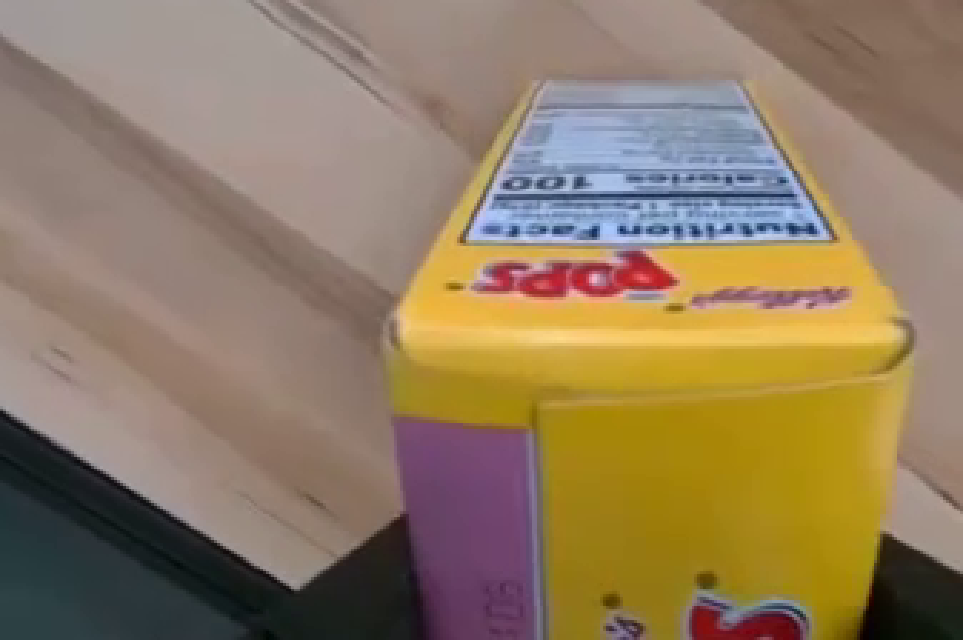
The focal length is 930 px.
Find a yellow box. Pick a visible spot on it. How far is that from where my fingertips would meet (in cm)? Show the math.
Where the fingertips would meet: at (640, 549), depth ≈ 10.9 cm
Yellow box: at (650, 350), depth ≈ 7.5 cm
Ahead = object depth - fingertip depth = 7.5 - 10.9 = -3.4 cm
Right of the fingertips ≈ -0.2 cm
Down from the fingertips ≈ -2.2 cm
Distance = √(ahead² + right² + down²) = √((-3.4)² + (-0.2)² + (-2.2)²) = 4.1 cm
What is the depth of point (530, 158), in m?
0.127
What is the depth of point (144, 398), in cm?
24.2
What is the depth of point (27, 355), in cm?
24.2
